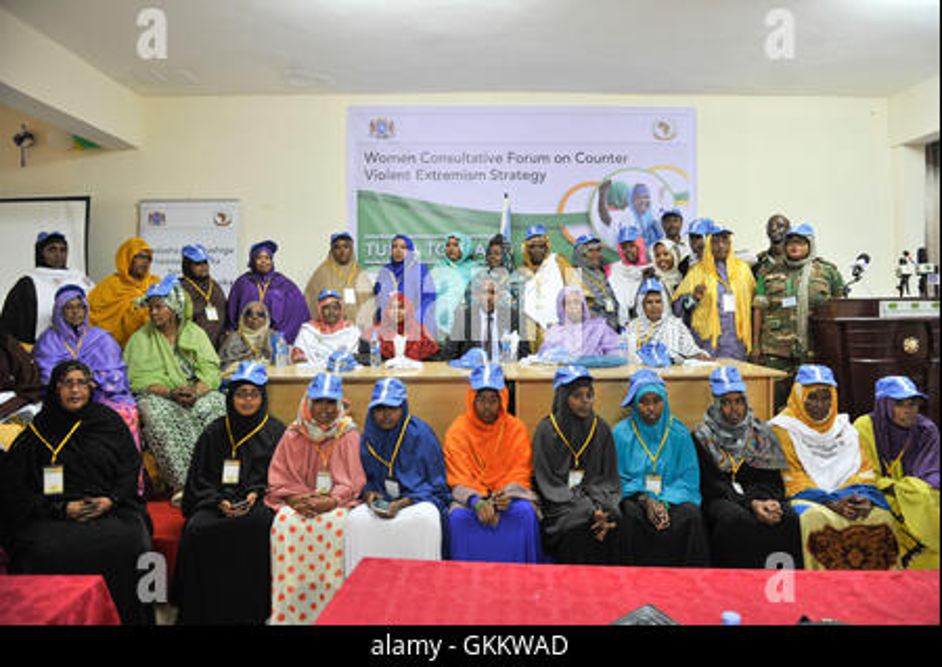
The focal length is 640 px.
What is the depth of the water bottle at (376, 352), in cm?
390.8
